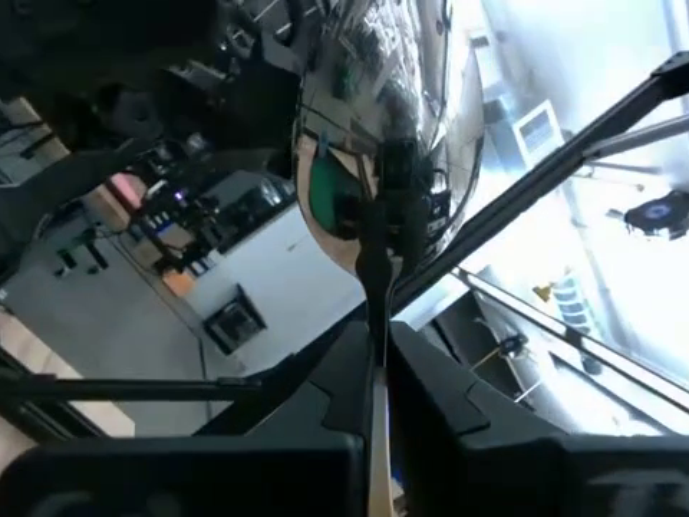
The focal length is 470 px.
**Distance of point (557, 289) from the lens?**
3.9 meters.

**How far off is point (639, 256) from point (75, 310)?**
3.7 meters.

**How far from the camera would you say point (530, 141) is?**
3.3 meters.

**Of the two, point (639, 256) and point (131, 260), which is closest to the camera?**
Point (639, 256).

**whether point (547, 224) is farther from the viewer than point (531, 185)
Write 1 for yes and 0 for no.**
1

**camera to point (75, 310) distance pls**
2.6 meters.

